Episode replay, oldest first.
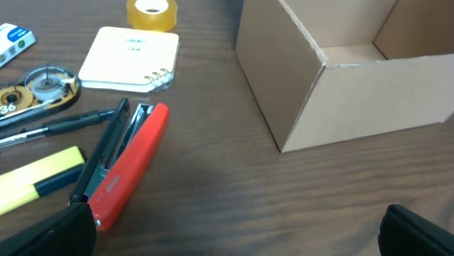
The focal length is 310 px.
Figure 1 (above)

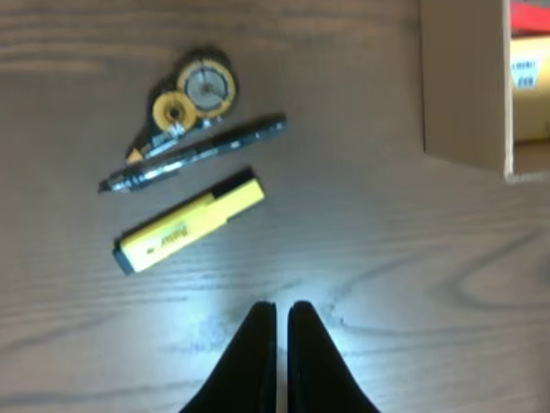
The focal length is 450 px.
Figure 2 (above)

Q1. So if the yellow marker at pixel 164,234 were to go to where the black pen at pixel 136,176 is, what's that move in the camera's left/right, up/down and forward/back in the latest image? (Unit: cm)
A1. Left 1.8cm, up 4.1cm, back 0.4cm

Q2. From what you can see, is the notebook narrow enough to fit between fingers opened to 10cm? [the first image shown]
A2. Yes

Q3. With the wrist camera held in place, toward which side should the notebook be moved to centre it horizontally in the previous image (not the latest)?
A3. Right

